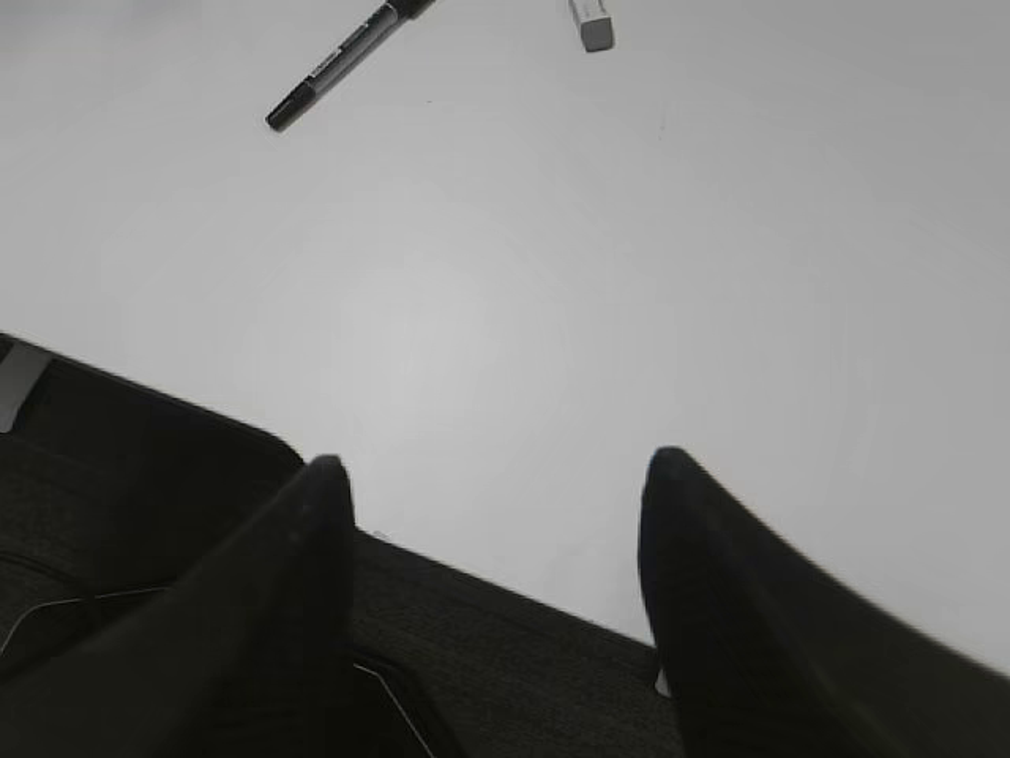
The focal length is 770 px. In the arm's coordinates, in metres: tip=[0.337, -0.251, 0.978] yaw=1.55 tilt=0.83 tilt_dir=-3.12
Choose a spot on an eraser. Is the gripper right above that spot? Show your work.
Eraser: pixel (594, 27)
Going straight down, the gripper lands at: (516, 612)
Error right in the picture ≈ 0.044 m
Error up in the picture ≈ 0.283 m
Picture right, in the arm's axes = (cos(yaw), sin(yaw)) = (cos(1.55), sin(1.55)) = (0.021, 1.000)
Picture up, in the arm's axes = (-sin(yaw), cos(yaw)) = (-1.000, 0.021)
Move = error right * picture right + error up * picture up = 0.044 * (0.021, 1.000) + 0.283 * (-1.000, 0.021) = (-0.282, 0.050) m
Target = tip + move = (0.337, -0.251) + (-0.282, 0.050) = (0.055, -0.201) m
Length of the move = sqrt((-0.282)^2 + 0.050^2) = 0.286 m
Lined up (within 0.02 m)? 0.286 >= 0.02, so no
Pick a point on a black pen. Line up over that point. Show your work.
Black pen: pixel (286, 111)
Going straight down, the gripper lands at: (516, 612)
Error right in the picture ≈ -0.110 m
Error up in the picture ≈ 0.235 m
Picture right, in the arm's axes = (cos(yaw), sin(yaw)) = (cos(1.55), sin(1.55)) = (0.021, 1.000)
Picture up, in the arm's axes = (-sin(yaw), cos(yaw)) = (-1.000, 0.021)
Move = error right * picture right + error up * picture up = -0.110 * (0.021, 1.000) + 0.235 * (-1.000, 0.021) = (-0.237, -0.105) m
Target = tip + move = (0.337, -0.251) + (-0.237, -0.105) = (0.100, -0.356) m
Length of the move = sqrt((-0.237)^2 + (-0.105)^2) = 0.259 m
Lined up before the move (within 0.02 m)? 0.259 >= 0.02, so no
